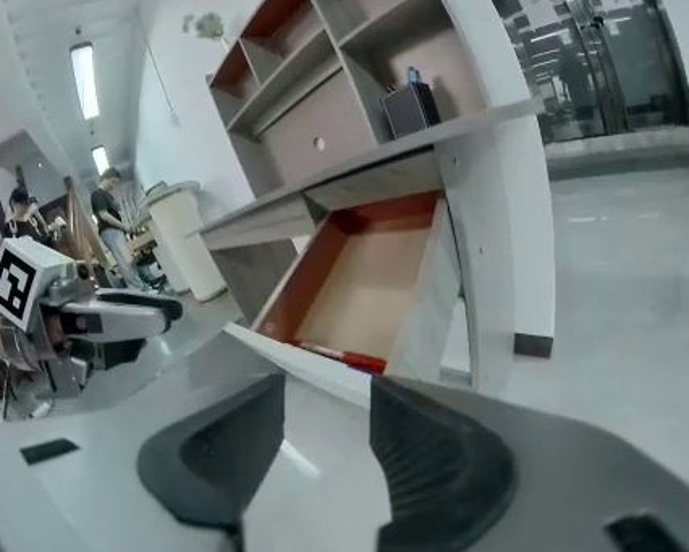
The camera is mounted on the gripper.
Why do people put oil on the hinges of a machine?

Oil reduces friction, so the hinges move smoothly, wear more slowly and squeak less.

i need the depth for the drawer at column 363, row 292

Close to 22.4 cm.

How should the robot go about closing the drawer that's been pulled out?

Push its front panel gently and evenly near the middle so it slides straight in without jamming.

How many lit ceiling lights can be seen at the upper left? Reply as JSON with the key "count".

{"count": 2}

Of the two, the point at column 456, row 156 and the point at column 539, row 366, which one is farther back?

I'd go with the point at column 539, row 366.

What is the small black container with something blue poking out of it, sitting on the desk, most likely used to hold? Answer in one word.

Pens

